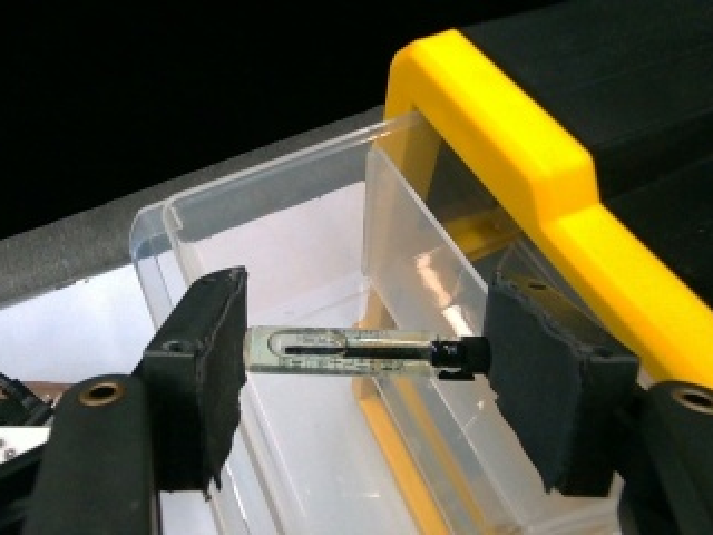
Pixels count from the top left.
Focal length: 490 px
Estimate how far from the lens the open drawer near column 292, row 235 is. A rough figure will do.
About 17cm.
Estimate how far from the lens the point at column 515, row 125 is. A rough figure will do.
About 12cm.
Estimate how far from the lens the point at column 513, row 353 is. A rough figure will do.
About 9cm.
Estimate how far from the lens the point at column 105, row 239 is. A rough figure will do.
About 111cm.
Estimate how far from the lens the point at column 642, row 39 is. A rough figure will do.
About 15cm.
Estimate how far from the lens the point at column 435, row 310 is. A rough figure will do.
About 17cm.
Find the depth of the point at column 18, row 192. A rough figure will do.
Estimated at 95cm.
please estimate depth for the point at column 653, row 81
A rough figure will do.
The depth is 14cm.
